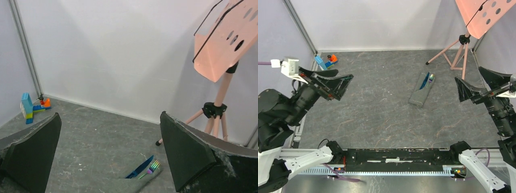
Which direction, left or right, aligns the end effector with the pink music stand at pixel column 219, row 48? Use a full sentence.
To center on the pink music stand at pixel column 219, row 48, the arm must translate right.
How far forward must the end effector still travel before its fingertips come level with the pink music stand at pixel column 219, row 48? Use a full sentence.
To be level with the pink music stand at pixel column 219, row 48, the gripper must still advance 21.3 centimeters.
